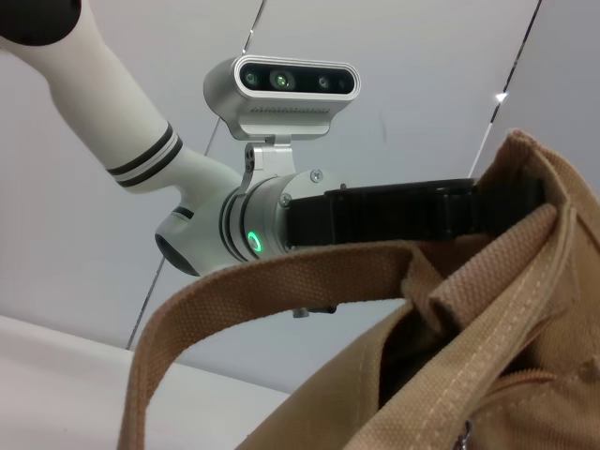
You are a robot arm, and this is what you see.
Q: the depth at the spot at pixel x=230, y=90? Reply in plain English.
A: The spot at pixel x=230, y=90 sits 312mm from the camera.
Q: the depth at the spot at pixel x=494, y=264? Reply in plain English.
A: The spot at pixel x=494, y=264 sits 164mm from the camera.
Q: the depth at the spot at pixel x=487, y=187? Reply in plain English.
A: The spot at pixel x=487, y=187 sits 201mm from the camera.
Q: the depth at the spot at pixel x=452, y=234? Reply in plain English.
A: The spot at pixel x=452, y=234 sits 199mm from the camera.
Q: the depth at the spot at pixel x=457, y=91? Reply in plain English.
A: The spot at pixel x=457, y=91 sits 889mm from the camera.
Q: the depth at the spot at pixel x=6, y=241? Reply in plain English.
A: The spot at pixel x=6, y=241 sits 726mm from the camera.
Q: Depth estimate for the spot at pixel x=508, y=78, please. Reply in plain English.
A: Relative to the camera, the spot at pixel x=508, y=78 sits at a depth of 910mm.
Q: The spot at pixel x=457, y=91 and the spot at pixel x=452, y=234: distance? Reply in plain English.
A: The spot at pixel x=452, y=234 lies at a distance from the spot at pixel x=457, y=91 of about 745mm.
